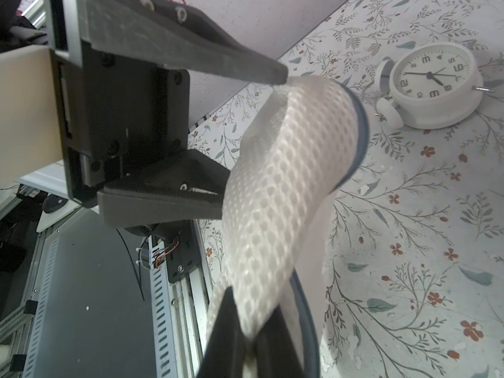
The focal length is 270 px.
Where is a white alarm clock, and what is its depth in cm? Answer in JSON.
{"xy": [436, 79], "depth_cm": 37.1}
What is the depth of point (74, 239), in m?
0.751
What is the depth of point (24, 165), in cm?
11.8
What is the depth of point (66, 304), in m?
0.628
